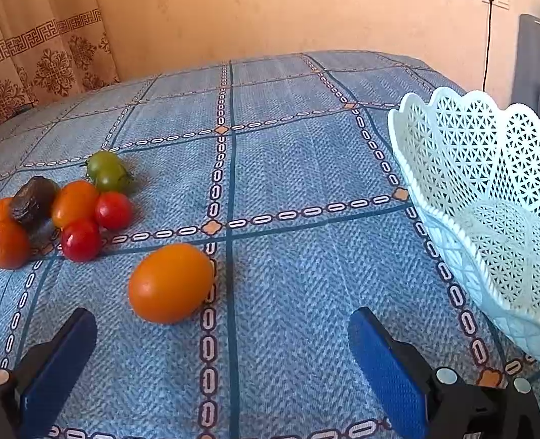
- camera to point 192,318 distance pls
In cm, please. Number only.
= 15
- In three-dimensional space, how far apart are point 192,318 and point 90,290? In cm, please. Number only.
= 7
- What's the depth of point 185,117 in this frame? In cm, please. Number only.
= 32
